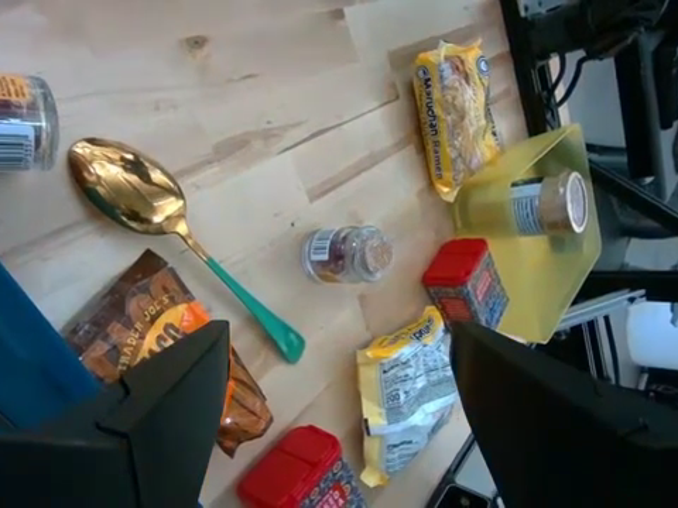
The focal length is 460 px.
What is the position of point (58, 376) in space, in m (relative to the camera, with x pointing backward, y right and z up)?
(-0.200, -0.129, -0.056)

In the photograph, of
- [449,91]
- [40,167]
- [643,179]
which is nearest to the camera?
[40,167]

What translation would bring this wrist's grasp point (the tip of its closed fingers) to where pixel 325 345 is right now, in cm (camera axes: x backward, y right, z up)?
(-24.5, -1.3, -5.0)

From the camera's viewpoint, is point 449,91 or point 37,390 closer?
point 37,390

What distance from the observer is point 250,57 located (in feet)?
1.018

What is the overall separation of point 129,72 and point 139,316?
0.447 ft

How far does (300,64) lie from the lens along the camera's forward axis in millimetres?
344

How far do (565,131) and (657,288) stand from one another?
264mm

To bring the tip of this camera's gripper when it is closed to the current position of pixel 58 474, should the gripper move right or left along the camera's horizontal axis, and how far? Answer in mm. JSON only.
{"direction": "left", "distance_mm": 28}

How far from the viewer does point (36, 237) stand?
0.211m

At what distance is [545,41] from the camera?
0.607 meters

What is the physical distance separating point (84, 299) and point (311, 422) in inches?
7.48

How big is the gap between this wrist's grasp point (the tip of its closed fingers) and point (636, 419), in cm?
5.9

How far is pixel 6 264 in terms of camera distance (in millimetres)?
201

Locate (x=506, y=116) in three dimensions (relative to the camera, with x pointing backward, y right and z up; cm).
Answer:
(-61.0, 21.5, 17.8)

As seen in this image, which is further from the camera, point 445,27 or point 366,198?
point 445,27

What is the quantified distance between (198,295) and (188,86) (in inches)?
5.06

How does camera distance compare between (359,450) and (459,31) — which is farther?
(459,31)

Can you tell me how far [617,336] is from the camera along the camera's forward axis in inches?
34.65

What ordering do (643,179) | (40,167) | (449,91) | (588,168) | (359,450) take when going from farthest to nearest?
1. (643,179)
2. (588,168)
3. (449,91)
4. (359,450)
5. (40,167)

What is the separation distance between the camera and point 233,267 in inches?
11.62

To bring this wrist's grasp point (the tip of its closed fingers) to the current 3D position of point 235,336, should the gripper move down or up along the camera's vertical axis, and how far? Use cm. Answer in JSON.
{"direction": "down", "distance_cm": 3.4}

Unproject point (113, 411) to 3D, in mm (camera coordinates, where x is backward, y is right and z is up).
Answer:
(-61, -31, -22)

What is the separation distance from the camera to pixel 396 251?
42.5cm

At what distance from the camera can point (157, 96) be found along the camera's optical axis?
260mm

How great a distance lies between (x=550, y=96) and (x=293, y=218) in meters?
0.500
